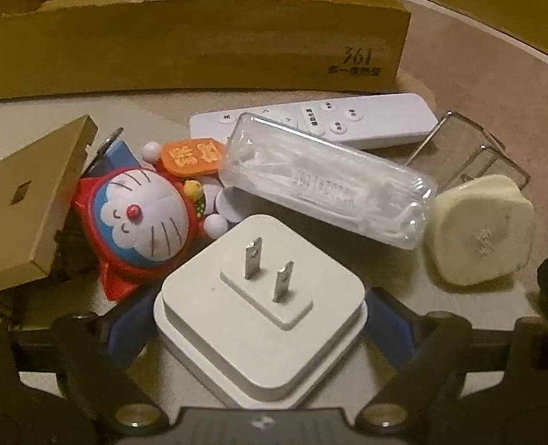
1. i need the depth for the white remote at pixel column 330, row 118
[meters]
Its depth is about 0.236 m.
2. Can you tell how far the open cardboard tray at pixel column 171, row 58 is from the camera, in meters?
Roughly 0.247 m.
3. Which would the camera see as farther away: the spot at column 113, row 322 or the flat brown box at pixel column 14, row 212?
The flat brown box at pixel column 14, row 212 is the farther one.
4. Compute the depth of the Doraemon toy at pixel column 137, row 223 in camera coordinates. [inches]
I'd say 5.8 in.
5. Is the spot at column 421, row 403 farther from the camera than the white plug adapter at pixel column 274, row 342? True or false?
false
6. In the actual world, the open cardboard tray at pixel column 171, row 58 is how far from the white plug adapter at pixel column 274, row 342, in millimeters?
195 mm
